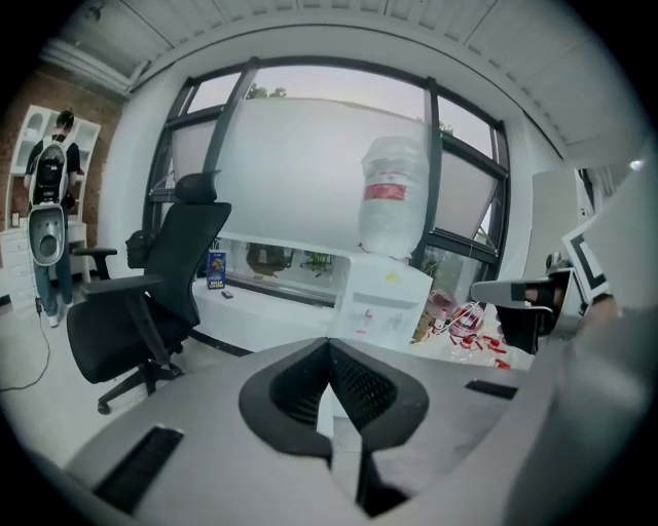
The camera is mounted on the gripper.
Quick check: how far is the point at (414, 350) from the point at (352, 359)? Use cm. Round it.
107 cm

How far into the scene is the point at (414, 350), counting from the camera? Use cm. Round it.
85 cm

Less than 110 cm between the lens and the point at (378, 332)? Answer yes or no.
yes

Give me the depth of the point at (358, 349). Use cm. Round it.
9 cm

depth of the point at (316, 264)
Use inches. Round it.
47 in

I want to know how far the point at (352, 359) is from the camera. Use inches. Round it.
3 in

